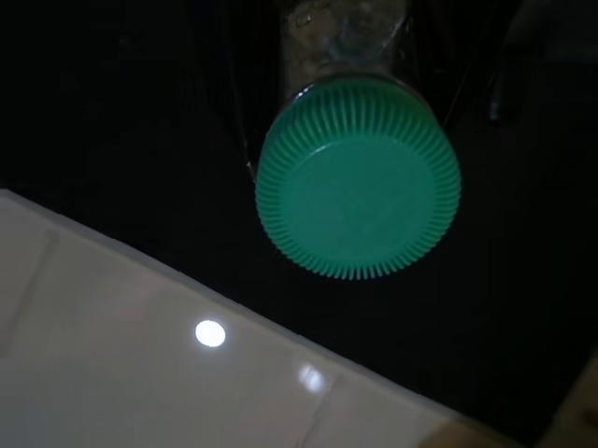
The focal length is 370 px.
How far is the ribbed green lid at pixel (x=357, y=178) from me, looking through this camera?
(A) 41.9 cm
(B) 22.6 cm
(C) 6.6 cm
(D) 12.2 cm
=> (C)
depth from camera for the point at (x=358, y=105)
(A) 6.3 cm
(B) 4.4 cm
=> (A)
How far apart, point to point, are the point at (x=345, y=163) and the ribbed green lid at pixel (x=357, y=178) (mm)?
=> 4 mm
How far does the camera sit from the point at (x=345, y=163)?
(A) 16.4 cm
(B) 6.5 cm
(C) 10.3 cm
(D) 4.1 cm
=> (B)
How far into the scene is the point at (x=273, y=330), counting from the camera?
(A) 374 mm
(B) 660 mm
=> (B)
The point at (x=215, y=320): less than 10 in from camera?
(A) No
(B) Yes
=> (A)
